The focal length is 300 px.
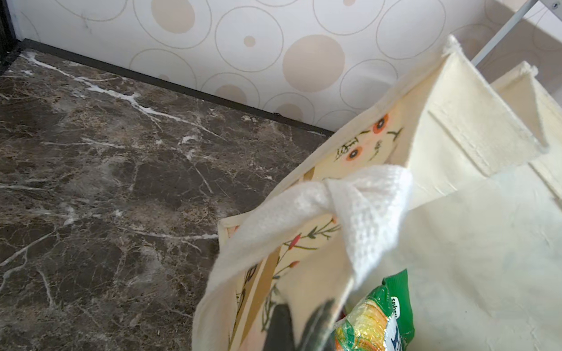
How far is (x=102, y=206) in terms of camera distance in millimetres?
347

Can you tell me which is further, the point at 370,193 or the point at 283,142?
the point at 283,142

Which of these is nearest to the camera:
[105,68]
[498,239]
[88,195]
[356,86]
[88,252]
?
[498,239]

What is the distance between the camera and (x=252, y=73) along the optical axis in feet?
1.64

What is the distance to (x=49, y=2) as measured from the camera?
0.40 meters

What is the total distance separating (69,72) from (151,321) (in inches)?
12.85

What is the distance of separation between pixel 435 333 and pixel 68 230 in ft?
1.21

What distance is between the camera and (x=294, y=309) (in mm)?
84

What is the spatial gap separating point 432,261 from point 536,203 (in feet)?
0.32

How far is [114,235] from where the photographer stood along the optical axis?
0.34 metres

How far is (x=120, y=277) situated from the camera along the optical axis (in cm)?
32.0

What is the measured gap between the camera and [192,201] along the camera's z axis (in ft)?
1.28

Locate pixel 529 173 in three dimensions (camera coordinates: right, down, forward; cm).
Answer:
(16.2, -0.1, 18.8)

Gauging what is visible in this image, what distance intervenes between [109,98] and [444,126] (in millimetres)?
427

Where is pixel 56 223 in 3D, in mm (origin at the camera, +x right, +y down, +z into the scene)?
(-228, 44, 323)

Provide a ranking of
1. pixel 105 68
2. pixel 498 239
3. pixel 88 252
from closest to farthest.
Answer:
pixel 498 239
pixel 88 252
pixel 105 68

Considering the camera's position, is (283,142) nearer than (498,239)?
No

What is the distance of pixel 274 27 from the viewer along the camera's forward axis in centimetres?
43.8

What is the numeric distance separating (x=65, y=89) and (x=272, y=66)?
0.29 meters

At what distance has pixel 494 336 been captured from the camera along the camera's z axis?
24.5 centimetres

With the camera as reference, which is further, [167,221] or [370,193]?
[167,221]

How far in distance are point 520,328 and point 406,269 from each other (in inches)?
3.50

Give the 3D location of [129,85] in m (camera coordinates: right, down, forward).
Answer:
(-0.221, -0.124, 0.443)
